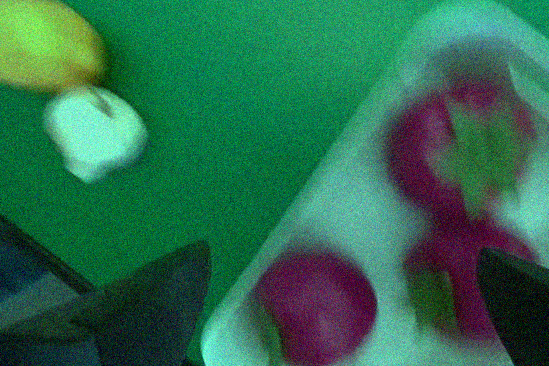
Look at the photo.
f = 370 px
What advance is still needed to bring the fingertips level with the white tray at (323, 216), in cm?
12.0
